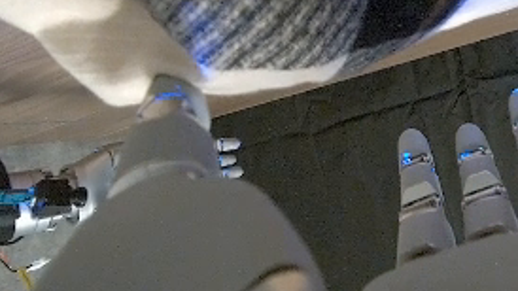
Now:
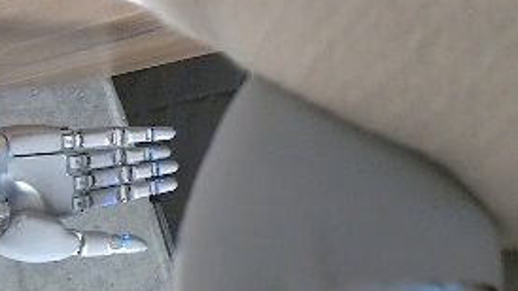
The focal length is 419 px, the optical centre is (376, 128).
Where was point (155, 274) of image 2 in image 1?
out of view
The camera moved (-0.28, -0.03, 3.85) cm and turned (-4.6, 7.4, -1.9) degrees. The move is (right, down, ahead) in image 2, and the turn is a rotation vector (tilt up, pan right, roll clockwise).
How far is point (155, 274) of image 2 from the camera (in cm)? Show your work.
Match in image 1: out of view, so can't triangulate
Depth ≈ 118.3 cm
